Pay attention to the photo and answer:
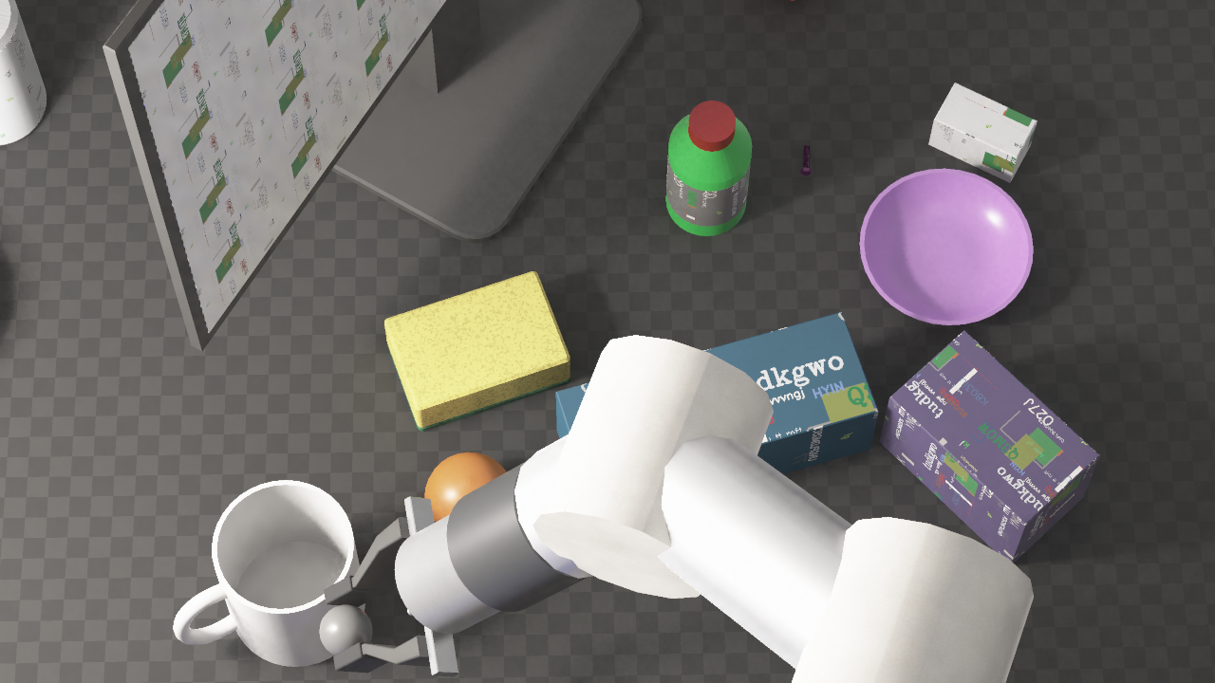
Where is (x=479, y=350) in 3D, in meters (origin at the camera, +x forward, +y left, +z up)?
(1.975, 0.082, -0.006)

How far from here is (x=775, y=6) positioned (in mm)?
2123

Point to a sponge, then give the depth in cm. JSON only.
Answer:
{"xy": [477, 351], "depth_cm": 197.5}

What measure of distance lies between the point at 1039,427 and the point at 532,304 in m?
0.33

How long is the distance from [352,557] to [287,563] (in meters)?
0.12

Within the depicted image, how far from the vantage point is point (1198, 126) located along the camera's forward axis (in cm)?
208.7

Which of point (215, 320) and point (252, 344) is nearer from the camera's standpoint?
point (215, 320)

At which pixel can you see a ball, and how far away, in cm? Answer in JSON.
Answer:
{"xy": [345, 628], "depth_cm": 177.5}

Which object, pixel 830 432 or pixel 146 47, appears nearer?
pixel 146 47

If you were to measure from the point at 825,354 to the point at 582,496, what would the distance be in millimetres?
418

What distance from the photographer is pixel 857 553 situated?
4.851 ft

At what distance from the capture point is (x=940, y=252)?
204.4 centimetres

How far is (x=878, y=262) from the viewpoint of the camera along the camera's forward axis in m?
2.03

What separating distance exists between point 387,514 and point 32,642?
0.778ft

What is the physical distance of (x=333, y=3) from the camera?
1.78m

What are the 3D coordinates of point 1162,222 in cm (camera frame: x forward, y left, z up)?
(205.8, -37.1, 8.0)

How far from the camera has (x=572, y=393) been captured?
6.345 ft

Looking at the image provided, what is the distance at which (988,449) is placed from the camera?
6.266 ft

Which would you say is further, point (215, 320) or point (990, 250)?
point (990, 250)
